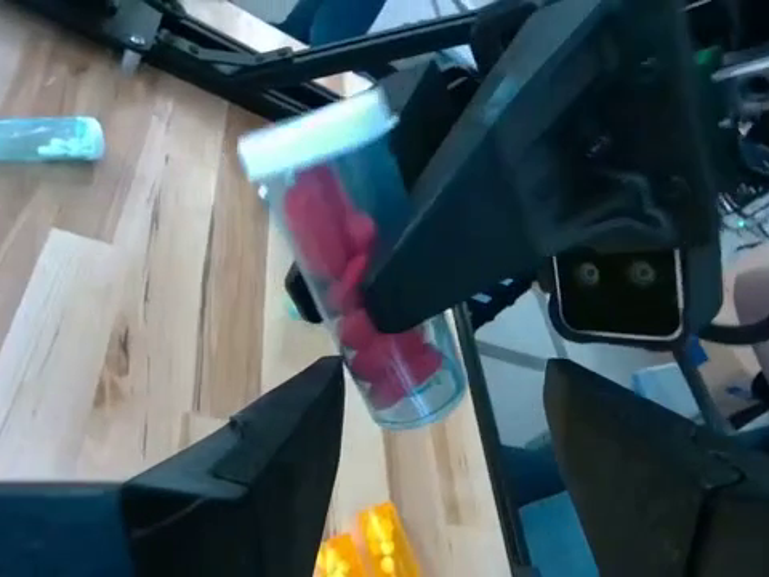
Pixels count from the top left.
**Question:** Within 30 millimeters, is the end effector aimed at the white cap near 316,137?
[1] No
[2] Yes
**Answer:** [1]

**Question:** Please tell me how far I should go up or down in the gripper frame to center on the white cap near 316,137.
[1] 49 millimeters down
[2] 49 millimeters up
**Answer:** [2]

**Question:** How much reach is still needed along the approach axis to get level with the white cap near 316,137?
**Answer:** 6 millimeters

